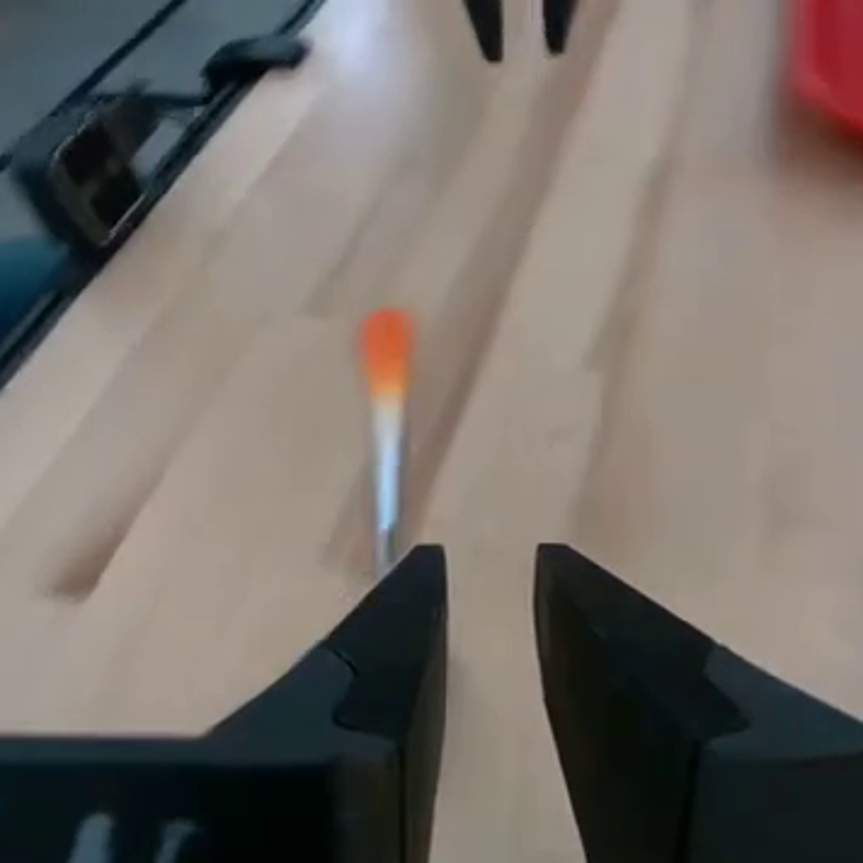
Is the spoon at x=386, y=413 on the gripper's line, within 4.3 cm?
(a) Yes
(b) No
a
remaining TCP advance to the spoon at x=386, y=413?
(a) 26 cm
(b) 15 cm
b
